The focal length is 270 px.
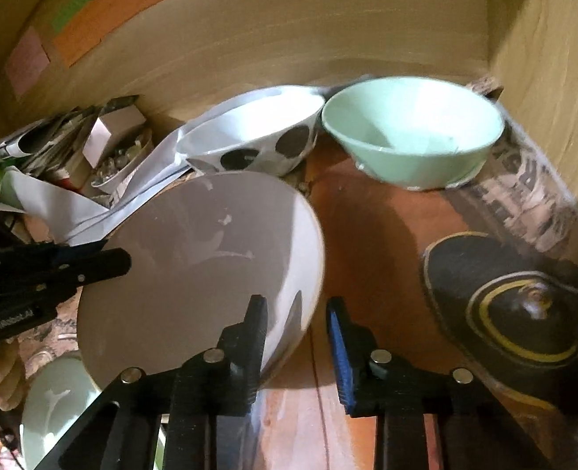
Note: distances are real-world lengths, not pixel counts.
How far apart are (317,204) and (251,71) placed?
0.17 m

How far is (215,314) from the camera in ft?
0.55

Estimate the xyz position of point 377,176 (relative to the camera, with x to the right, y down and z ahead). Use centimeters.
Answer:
(6.5, -4.3, 19.0)

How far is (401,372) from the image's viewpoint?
0.07 m

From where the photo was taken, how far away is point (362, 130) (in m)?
0.22

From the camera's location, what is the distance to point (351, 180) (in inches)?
8.35

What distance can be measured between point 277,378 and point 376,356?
0.256ft

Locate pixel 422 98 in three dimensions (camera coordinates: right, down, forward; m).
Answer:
(0.122, -0.127, 0.208)

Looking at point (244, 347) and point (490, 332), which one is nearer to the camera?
point (244, 347)

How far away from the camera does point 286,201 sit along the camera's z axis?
150 millimetres

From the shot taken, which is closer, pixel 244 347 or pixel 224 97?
pixel 244 347

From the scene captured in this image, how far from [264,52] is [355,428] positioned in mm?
318

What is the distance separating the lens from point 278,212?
157 millimetres

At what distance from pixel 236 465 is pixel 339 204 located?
7.32 inches

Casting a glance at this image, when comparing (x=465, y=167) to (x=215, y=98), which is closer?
(x=465, y=167)

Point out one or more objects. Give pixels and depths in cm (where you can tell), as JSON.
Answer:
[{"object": "pale green plate", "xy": [54, 414]}, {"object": "yellow ring", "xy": [522, 313]}, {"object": "mint bowl", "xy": [412, 132], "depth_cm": 22.1}, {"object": "large grey bowl", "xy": [204, 264], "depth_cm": 18.9}]

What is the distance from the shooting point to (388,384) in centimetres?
6.3

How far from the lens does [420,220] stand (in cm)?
17.1
